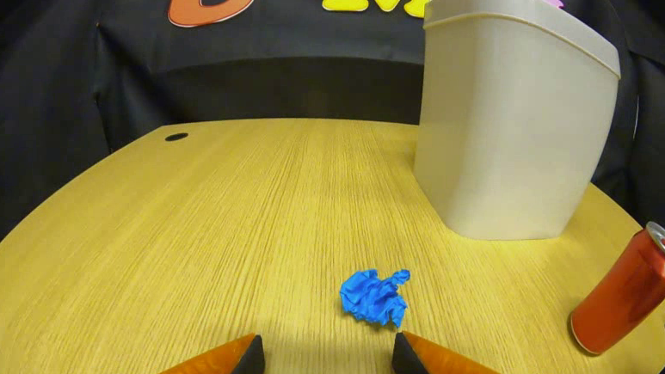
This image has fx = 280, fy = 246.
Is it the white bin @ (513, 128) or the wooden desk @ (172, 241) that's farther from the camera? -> wooden desk
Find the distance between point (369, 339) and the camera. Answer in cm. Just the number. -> 14.3
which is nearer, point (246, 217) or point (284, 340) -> point (284, 340)
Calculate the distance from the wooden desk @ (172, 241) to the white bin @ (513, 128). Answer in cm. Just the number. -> 31.8
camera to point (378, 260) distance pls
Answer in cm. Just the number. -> 21.2
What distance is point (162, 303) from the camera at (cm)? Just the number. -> 15.4
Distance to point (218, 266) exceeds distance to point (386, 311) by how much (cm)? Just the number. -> 4.2
